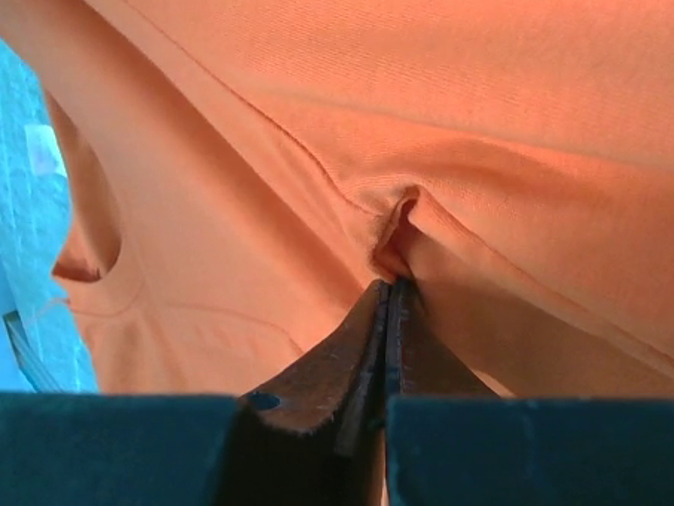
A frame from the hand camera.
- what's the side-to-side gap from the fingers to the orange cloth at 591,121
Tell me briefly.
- Estimate: 3.4 cm right.
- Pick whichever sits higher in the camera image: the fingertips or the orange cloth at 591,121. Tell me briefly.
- The orange cloth at 591,121 is higher in the camera image.
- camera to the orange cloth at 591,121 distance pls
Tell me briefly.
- 9.4 cm.
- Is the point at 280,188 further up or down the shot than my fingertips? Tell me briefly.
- In the shot, the point at 280,188 appears further up.
